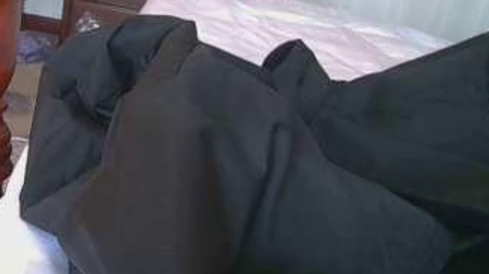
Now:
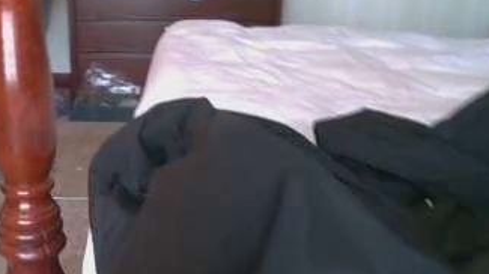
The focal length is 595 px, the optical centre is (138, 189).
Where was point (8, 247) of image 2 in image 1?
out of view
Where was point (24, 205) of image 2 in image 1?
out of view
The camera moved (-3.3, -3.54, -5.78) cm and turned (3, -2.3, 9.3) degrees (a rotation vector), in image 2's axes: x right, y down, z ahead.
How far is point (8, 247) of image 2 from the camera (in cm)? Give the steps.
Match in image 1: out of view, so can't triangulate
Estimated depth ≈ 88.1 cm
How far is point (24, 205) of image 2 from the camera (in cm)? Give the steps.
Match in image 1: out of view, so can't triangulate
Estimated depth ≈ 86.1 cm
